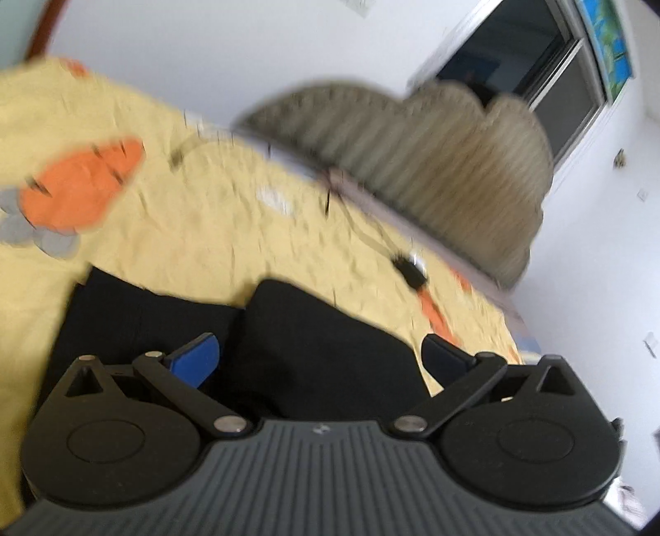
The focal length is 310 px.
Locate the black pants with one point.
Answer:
(313,342)

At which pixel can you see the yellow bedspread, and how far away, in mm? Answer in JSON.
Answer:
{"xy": [206, 230], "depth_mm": 314}

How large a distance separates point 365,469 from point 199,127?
578mm

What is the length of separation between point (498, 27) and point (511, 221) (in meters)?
1.062

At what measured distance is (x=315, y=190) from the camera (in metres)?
0.631

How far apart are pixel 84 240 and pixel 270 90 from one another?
819mm

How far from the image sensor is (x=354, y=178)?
108.0 cm

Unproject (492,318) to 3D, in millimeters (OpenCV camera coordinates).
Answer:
(567, 191, 889)

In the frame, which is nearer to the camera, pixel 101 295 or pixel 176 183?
pixel 101 295

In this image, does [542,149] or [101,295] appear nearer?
[101,295]

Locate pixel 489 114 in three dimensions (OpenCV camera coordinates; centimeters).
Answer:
(69.4, -60.1, 101.7)

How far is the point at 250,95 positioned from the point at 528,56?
1.325 m

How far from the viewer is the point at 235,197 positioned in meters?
0.402

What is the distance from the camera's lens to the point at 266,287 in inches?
10.94

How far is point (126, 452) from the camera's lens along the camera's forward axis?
0.043 m

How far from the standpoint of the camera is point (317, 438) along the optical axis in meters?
0.056

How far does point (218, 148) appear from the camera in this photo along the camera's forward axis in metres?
0.482

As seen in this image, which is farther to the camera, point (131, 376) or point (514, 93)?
point (514, 93)

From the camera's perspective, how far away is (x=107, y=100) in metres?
0.344
